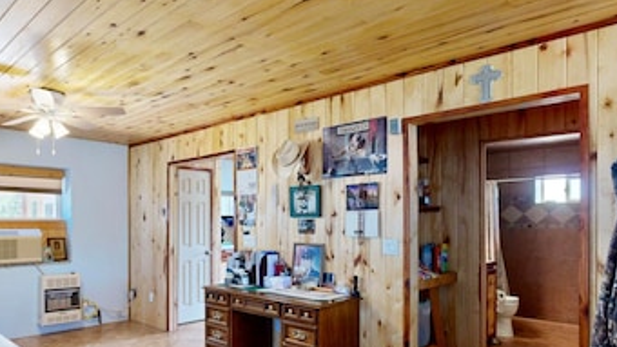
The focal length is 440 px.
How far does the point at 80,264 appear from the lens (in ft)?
16.1

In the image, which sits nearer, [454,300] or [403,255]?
[403,255]

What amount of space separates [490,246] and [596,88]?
3746 millimetres

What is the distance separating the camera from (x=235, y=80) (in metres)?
3.33

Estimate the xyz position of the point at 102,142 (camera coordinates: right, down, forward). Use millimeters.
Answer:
(-2638, -404, 5284)

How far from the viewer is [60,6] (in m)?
1.99

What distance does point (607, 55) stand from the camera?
2803 millimetres

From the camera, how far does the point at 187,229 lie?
5.31 meters

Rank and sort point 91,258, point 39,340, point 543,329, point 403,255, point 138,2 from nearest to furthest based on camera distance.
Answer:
point 138,2 < point 403,255 < point 39,340 < point 91,258 < point 543,329

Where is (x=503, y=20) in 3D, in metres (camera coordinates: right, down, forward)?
(0.93, -0.75, 2.67)

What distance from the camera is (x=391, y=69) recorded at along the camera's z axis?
3337 millimetres

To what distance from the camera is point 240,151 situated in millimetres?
4390

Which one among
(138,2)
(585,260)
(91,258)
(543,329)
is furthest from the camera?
(543,329)

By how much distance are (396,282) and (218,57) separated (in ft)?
6.58

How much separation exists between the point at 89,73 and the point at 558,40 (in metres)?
2.81

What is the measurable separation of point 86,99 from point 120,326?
9.91ft

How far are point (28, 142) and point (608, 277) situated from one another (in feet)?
16.7

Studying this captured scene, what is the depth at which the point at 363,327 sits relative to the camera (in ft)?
11.5

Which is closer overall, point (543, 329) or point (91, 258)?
point (91, 258)

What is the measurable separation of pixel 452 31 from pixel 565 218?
16.5 ft

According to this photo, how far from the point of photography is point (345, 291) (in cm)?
355

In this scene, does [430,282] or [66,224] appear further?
[66,224]

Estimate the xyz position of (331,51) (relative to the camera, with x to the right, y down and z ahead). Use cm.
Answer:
(9, -72, 291)
